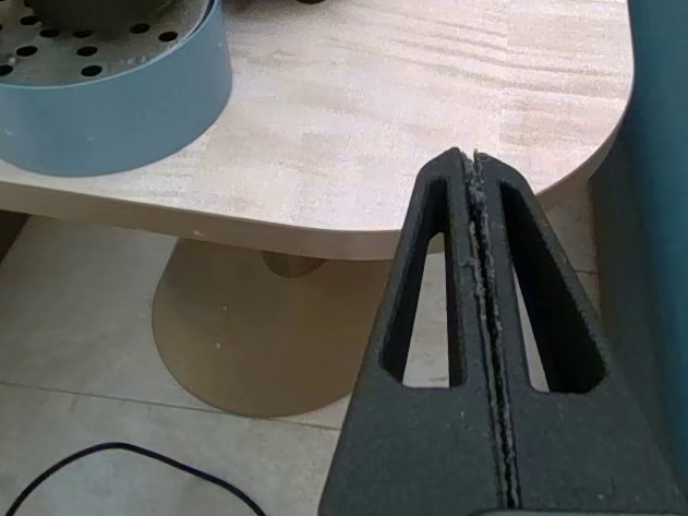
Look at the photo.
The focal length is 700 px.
1. The spot at [620, 45] is how far from the camera? Roughly is fine.
about 36 cm
2. Length of the straight line joining the perforated tray seen at [85, 100] and the spot at [124, 207]? Roughly is fine.
about 5 cm
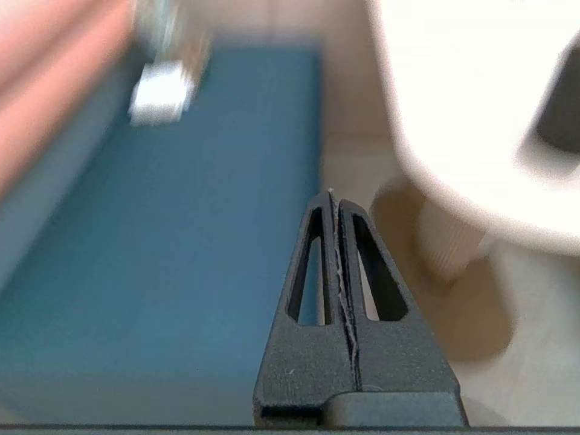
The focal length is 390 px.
3. The spot at [203, 197] is how far from the camera? Roughly is fine.
about 78 cm
4. Length of the straight line joining the spot at [102, 301] and the spot at [236, 54]? Roughly is fine.
about 89 cm
